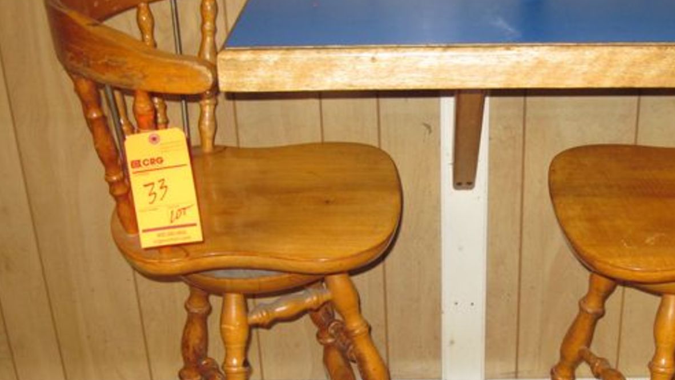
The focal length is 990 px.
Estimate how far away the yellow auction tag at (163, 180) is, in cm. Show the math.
Edges: (153, 129), (172, 246)
Real span: about 15.0 cm
Span in the image = sqrt((172 - 153)^2 + (246 - 129)^2) = 119 px
Distance = focal length * real span / span in the image = 990 * 15.0 / 119 = 124.8 cm
